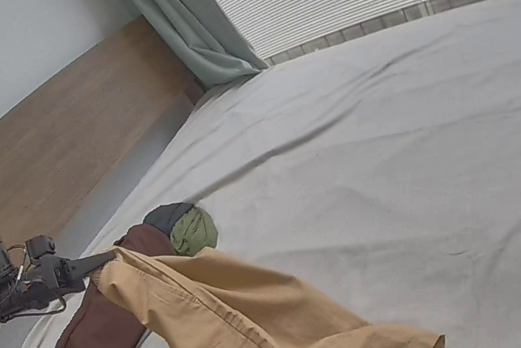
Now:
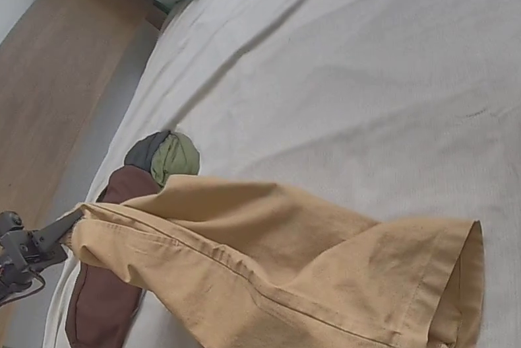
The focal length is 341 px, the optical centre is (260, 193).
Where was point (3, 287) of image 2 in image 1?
[24, 301]
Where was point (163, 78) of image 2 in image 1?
[192, 153]
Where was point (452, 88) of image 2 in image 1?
[442, 230]
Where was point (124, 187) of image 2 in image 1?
[141, 243]
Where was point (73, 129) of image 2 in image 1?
[96, 173]
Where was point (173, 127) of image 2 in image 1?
[196, 202]
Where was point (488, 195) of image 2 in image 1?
[455, 317]
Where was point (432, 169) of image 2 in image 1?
[415, 290]
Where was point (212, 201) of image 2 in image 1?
[236, 275]
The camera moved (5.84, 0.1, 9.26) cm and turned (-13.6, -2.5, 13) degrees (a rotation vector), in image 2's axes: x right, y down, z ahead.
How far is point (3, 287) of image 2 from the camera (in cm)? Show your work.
Match in image 1: (24, 301)
Lens distortion: too large to triangulate
Depth by eye: about 38.1 cm
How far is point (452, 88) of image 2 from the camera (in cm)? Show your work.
Match in image 1: (442, 230)
Lens distortion: too large to triangulate
Depth by eye: about 33.3 cm
